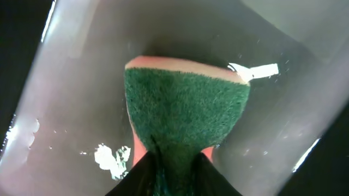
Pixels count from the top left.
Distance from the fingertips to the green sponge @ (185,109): 0.036m.
